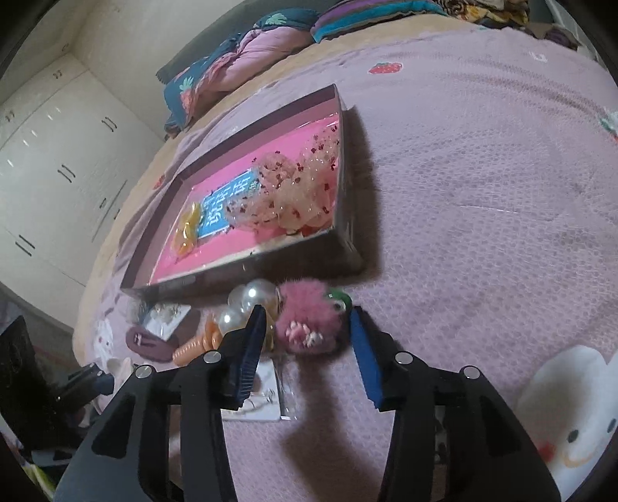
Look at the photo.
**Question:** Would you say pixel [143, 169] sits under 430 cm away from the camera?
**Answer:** yes

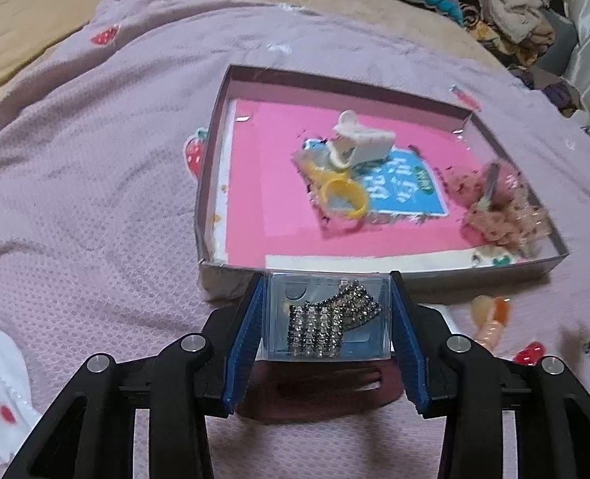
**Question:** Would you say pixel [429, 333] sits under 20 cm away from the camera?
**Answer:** yes

